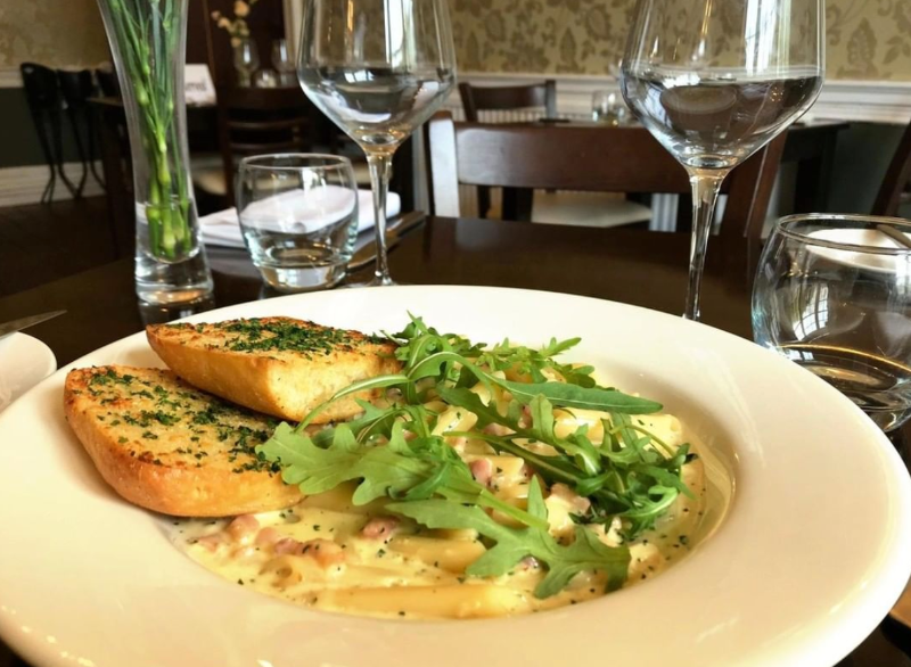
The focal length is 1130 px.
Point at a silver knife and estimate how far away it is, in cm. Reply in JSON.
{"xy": [391, 239], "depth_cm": 80.0}
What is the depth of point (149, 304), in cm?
66.3
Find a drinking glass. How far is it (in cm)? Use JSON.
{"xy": [298, 217], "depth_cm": 70.8}
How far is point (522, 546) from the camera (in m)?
0.419
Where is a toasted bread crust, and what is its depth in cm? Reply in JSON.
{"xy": [273, 363], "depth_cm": 47.6}
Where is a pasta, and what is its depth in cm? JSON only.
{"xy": [425, 557], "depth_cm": 43.3}
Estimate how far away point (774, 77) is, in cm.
53.6
